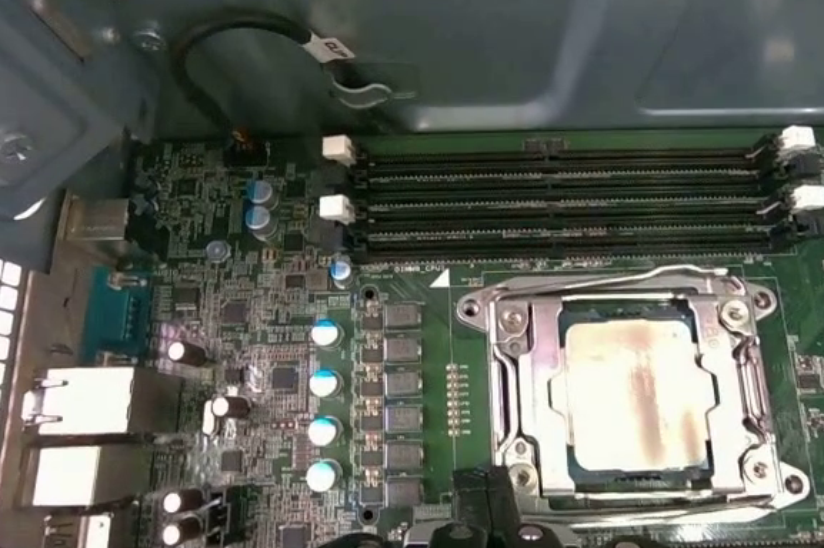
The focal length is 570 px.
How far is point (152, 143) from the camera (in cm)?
19.5
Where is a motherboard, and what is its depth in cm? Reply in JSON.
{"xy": [357, 310], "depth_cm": 18.0}
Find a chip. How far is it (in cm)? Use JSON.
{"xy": [402, 417], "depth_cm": 16.4}
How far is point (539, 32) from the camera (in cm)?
15.4
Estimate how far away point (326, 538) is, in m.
0.162
